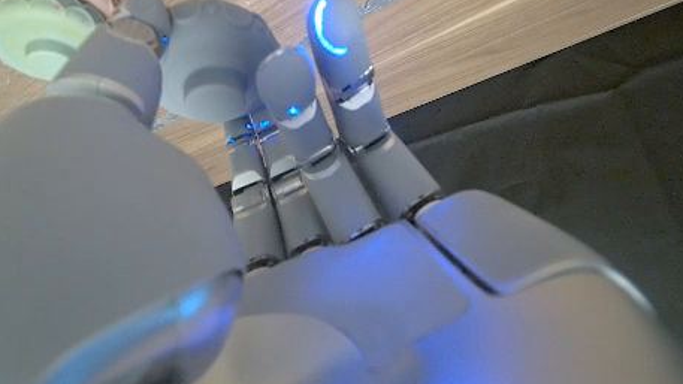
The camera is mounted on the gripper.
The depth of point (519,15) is 38.6 cm.
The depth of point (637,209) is 43.8 cm.
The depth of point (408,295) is 6.6 cm.
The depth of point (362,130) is 11.2 cm.
